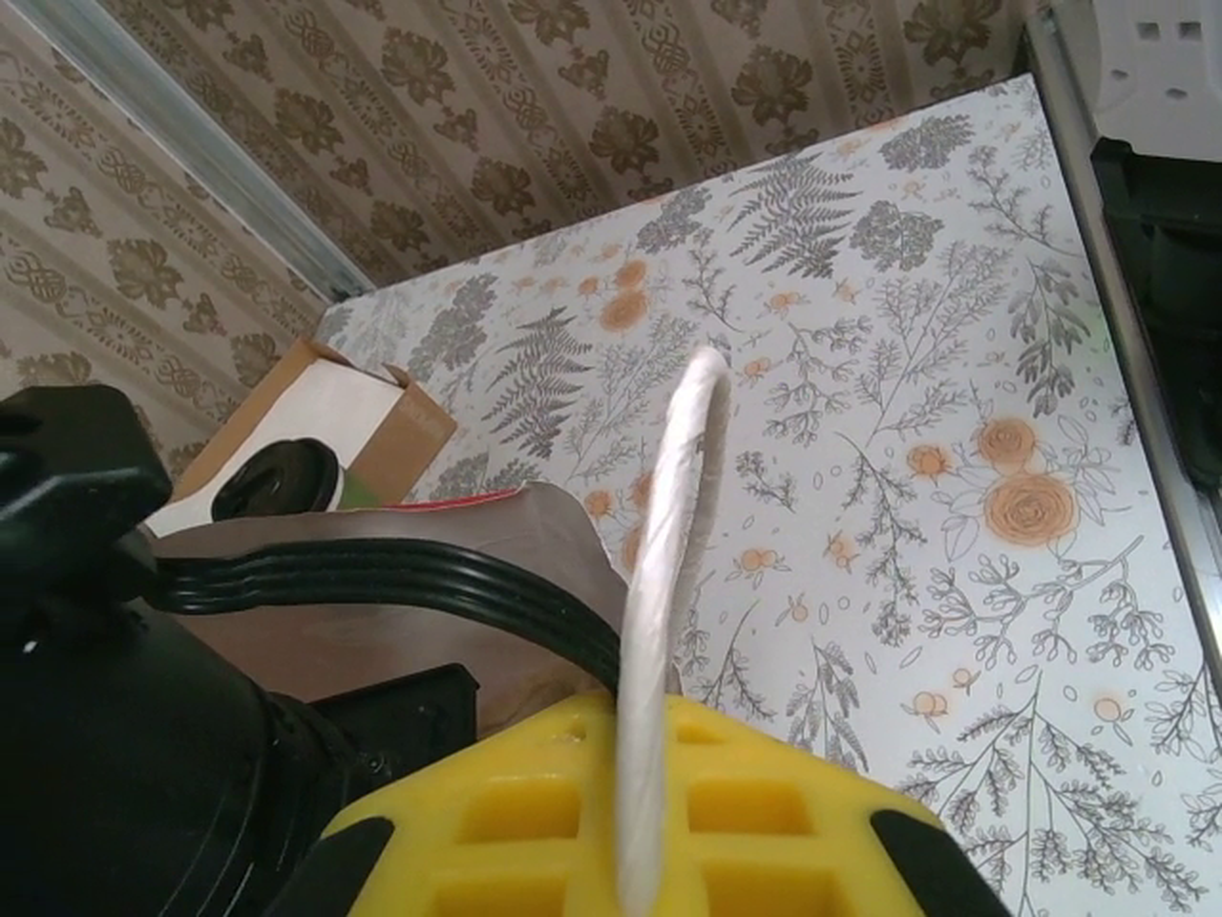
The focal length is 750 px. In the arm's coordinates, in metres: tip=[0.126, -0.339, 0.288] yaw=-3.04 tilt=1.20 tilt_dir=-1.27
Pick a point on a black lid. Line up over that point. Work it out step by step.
Black lid: pixel (291, 476)
Going straight down, the gripper lands: below the picture
Offset right in the picture ≈ -0.296 m
Offset up in the picture ≈ 0.248 m
Picture right, in the arm's axes = (cos(yaw), sin(yaw)) = (cos(-3.04), sin(-3.04)) = (-0.995, -0.101)
Picture up, in the arm's axes = (-sin(yaw), cos(yaw)) = (0.101, -0.995)
Move = offset right × picture right + offset up × picture up = -0.296 × (-0.995, -0.101) + 0.248 × (0.101, -0.995) = (0.320, -0.217) m
New position = tip + move = (0.126, -0.339) + (0.320, -0.217) = (0.446, -0.556) m
Length of the move = √(0.320² + (-0.217)²) = 0.387 m
Lined up before moving (within 0.02 m)? 0.387 ≥ 0.02, so no
